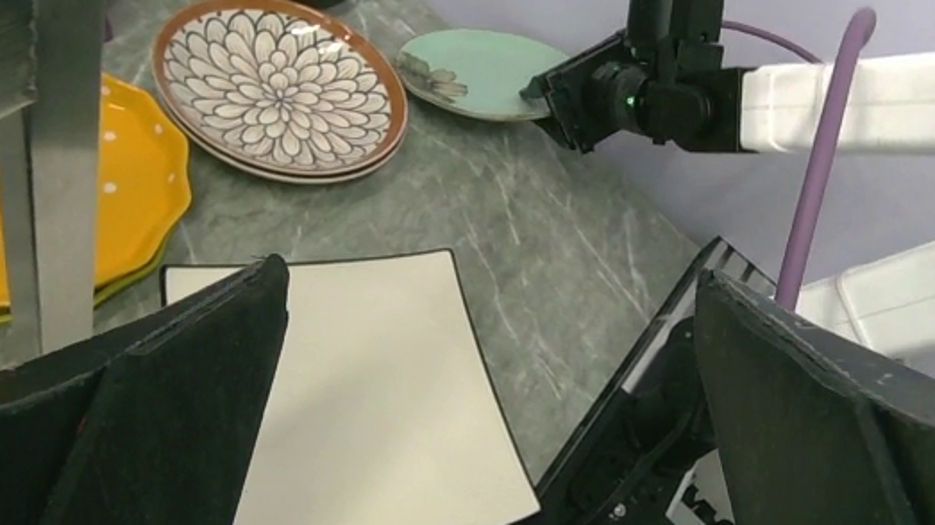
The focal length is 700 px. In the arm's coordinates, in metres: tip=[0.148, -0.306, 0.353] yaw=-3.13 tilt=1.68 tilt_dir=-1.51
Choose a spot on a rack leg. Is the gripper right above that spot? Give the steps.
Rack leg: pixel (47, 33)
Going straight down, the gripper lands: below the image
Error right in the image ≈ -0.096 m
Error up in the image ≈ 0.018 m
Image right, in the arm's axes = (cos(yaw), sin(yaw)) = (cos(-3.13), sin(-3.13)) = (-1.000, -0.012)
Image up, in the arm's axes = (-sin(yaw), cos(yaw)) = (0.012, -1.000)
Move = error right × image right + error up × image up = -0.096 × (-1.000, -0.012) + 0.018 × (0.012, -1.000) = (0.096, -0.017) m
New position = tip + move = (0.148, -0.306) + (0.096, -0.017) = (0.244, -0.323) m
Length of the move = √(0.096² + (-0.017)²) = 0.097 m
Lined up (within 0.02 m)? 0.097 ≥ 0.02, so no
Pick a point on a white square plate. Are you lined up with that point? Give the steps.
White square plate: pixel (360, 425)
Going straight down, the gripper lands: below the image
Error right in the image ≈ 0.053 m
Error up in the image ≈ 0.131 m
Image right, in the arm's axes = (cos(yaw), sin(yaw)) = (cos(-3.13), sin(-3.13)) = (-1.000, -0.012)
Image up, in the arm's axes = (-sin(yaw), cos(yaw)) = (0.012, -1.000)
Move = error right × image right + error up × image up = 0.053 × (-1.000, -0.012) + 0.131 × (0.012, -1.000) = (-0.051, -0.132) m
New position = tip + move = (0.148, -0.306) + (-0.051, -0.132) = (0.097, -0.438) m
Length of the move = √((-0.051)² + (-0.132)²) = 0.142 m
Lined up (within 0.02 m)? 0.142 ≥ 0.02, so no
